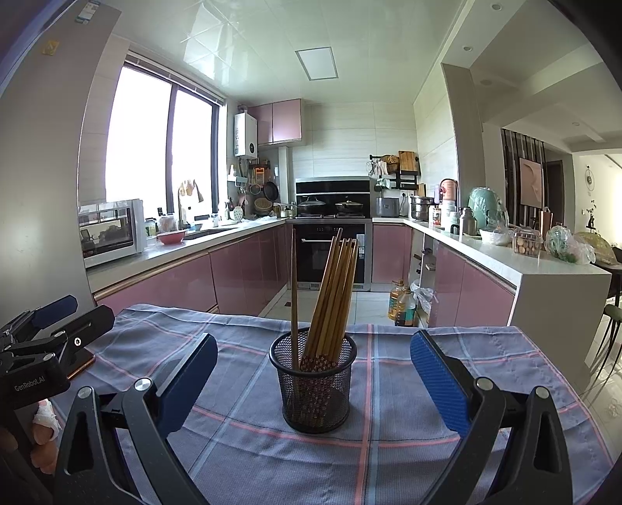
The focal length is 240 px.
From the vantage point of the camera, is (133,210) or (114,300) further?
(133,210)

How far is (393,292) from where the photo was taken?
186.3cm

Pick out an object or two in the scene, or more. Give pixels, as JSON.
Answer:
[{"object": "black mesh cup", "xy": [314, 385]}, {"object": "phone", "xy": [80, 367]}]

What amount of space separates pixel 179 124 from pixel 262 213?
1471 mm

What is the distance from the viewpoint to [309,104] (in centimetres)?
251.1

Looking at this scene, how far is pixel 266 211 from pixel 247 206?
0.834 feet

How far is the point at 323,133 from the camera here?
8.716ft

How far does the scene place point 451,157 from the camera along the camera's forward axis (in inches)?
59.53

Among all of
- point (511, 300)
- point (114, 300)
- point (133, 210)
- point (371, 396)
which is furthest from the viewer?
point (133, 210)

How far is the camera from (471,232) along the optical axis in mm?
1113

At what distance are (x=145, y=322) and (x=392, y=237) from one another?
2.269 m

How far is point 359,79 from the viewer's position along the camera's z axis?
1837mm

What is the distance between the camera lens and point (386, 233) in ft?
7.589

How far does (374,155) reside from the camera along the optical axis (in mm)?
2621

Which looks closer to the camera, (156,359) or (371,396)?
(371,396)

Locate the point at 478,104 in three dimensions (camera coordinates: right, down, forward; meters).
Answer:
(1.343, -1.327, 1.216)

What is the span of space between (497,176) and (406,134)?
1.419 meters

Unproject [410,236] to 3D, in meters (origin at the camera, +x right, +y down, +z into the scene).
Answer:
(0.948, -0.308, 2.149)
